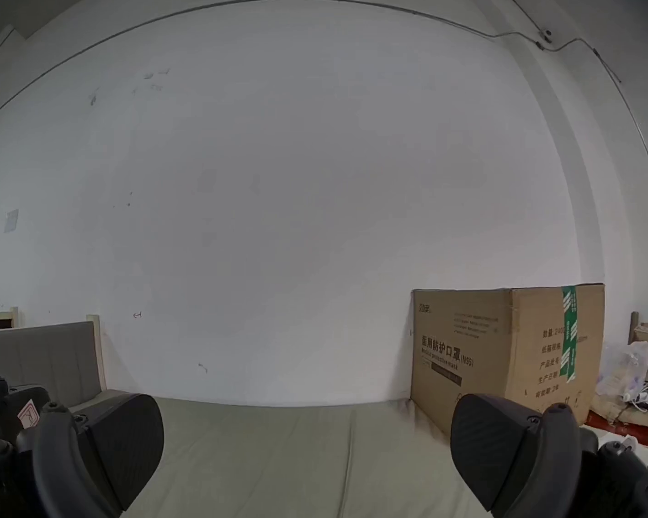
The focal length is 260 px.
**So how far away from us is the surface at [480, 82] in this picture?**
50.9 in

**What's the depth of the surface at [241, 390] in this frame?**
38.5 in

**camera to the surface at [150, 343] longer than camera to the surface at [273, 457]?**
yes

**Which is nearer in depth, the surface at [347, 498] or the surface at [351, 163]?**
the surface at [347, 498]

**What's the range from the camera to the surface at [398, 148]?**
46.5 in

